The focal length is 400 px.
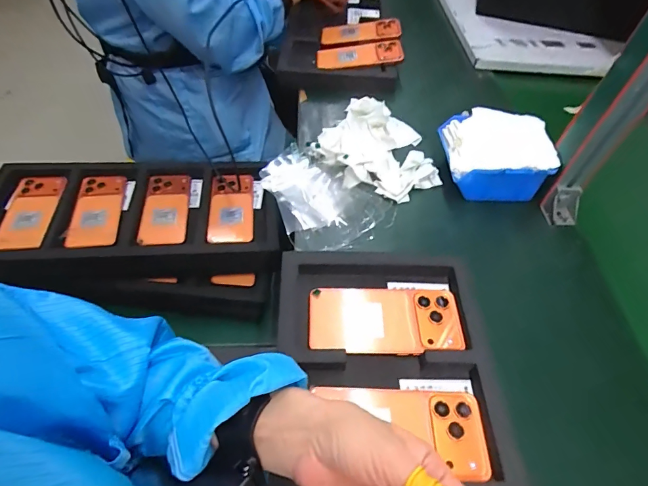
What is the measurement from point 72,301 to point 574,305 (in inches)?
20.23

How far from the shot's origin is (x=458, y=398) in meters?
0.377

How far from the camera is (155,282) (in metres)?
0.648

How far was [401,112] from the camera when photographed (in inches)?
28.30

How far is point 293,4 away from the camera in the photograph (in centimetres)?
75.4

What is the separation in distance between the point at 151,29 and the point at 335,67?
0.321 m

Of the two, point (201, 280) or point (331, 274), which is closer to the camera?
point (331, 274)

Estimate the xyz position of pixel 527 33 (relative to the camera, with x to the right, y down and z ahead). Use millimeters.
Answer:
(423, -435, 823)

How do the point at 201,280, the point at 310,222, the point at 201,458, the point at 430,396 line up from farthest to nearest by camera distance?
the point at 201,280
the point at 310,222
the point at 430,396
the point at 201,458

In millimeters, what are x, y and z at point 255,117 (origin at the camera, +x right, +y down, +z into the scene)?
(-152, -280, 881)

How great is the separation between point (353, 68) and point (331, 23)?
152mm

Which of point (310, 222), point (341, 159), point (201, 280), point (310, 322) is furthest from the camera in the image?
point (201, 280)

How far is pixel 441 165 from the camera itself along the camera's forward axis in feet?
1.949

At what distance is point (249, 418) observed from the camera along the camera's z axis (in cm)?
26.9

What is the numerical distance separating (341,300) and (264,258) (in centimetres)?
23.9

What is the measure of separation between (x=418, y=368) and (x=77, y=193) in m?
0.616

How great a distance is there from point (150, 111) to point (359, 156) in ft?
1.542

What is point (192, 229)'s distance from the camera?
2.154ft

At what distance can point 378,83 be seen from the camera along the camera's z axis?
0.723 metres

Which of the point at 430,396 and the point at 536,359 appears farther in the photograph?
the point at 536,359

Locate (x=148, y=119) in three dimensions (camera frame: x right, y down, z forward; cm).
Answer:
(-36.5, -25.5, 82.0)

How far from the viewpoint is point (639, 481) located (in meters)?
0.359

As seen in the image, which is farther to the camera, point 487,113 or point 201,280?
point 201,280
